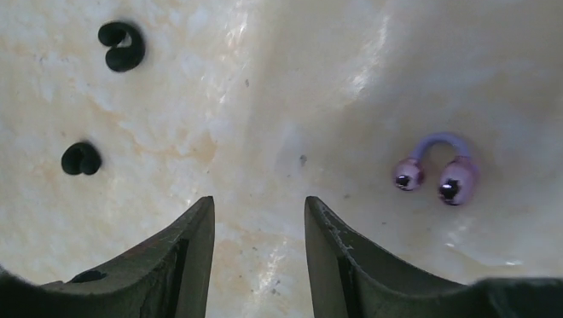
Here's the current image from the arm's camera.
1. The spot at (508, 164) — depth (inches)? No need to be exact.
5 in
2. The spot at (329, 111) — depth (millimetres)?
158 mm
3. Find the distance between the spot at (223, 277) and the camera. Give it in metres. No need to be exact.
0.22 m
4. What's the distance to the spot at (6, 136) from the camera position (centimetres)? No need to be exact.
29 cm
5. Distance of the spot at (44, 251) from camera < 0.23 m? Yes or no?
no
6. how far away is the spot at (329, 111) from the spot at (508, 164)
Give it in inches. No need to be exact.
3 in
